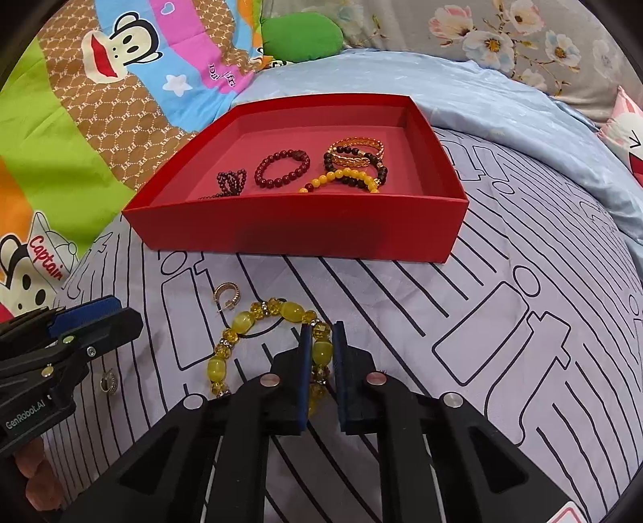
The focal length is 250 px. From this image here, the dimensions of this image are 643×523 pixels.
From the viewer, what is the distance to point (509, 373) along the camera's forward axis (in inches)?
3.90

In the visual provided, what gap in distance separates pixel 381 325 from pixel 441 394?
0.05 metres

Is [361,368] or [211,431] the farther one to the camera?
[361,368]

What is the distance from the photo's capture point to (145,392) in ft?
0.37

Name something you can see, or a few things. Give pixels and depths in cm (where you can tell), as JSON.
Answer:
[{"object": "yellow bracelet", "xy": [257, 321]}, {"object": "gold earring", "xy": [228, 293], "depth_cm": 15.2}, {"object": "red box", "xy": [305, 237], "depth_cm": 14.5}]

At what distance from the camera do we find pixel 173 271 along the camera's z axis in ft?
0.56

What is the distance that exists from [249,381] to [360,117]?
32.4cm

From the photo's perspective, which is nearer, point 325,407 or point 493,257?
point 325,407

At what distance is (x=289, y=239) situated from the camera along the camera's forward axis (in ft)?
0.49

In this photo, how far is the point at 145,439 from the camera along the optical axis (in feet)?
0.15

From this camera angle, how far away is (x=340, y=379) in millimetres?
82

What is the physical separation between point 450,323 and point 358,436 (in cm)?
7.7

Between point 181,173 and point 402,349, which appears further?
point 181,173

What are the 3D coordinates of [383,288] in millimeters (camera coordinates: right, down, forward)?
(35, 10, 142)

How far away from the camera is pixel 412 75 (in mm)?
413

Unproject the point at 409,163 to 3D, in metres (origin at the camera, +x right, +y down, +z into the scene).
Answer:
(0.087, -0.108, 0.223)

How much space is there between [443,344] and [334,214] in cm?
9.0

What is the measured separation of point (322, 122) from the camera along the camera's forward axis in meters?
0.30
